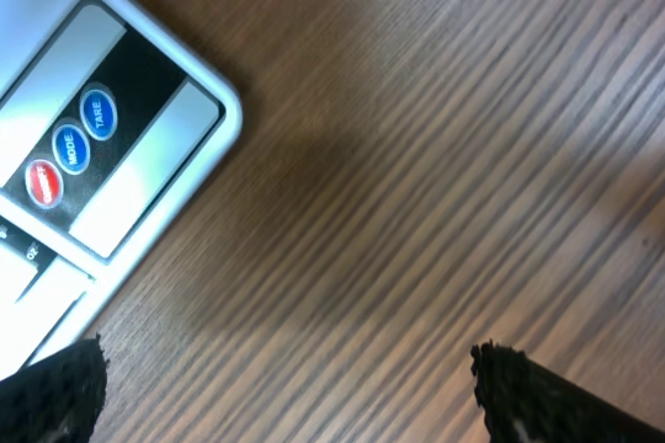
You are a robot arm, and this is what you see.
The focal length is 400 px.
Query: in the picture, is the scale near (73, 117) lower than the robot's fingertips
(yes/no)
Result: No.
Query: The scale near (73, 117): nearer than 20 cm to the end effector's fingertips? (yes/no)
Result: Yes.
